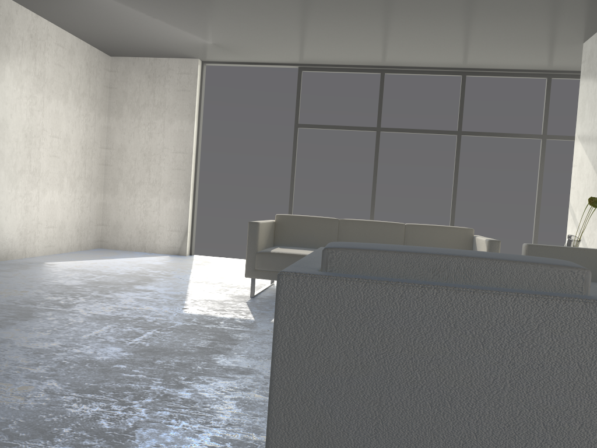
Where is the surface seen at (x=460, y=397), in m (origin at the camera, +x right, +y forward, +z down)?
(0.33, 1.07, 0.36)

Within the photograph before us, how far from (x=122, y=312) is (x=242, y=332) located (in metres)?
0.83

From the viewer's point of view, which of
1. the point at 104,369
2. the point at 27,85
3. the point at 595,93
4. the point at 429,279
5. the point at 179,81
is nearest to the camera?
the point at 429,279

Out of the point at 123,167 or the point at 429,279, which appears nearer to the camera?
the point at 429,279

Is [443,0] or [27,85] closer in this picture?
[443,0]

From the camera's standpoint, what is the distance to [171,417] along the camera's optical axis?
1733mm

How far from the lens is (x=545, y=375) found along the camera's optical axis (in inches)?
40.9

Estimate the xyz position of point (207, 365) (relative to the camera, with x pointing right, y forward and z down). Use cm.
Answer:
(-40, 231, 63)

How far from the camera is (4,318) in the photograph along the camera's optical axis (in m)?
2.88

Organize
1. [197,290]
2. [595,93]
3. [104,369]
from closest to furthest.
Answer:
[104,369] < [197,290] < [595,93]

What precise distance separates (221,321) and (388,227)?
186 cm

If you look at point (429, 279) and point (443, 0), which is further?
point (443, 0)

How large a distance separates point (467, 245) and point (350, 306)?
3486 millimetres

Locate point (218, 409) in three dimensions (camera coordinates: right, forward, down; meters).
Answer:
(-0.28, 1.83, 0.66)

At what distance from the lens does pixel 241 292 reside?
423 cm

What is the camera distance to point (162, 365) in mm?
2267

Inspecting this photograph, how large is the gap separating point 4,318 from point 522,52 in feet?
17.2

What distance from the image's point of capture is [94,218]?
21.7 ft

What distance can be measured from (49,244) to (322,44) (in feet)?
12.2

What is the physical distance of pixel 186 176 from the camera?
21.6 ft

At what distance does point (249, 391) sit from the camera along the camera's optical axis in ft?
6.66

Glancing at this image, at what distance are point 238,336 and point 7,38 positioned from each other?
3966 millimetres

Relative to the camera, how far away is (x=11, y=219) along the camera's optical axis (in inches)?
202
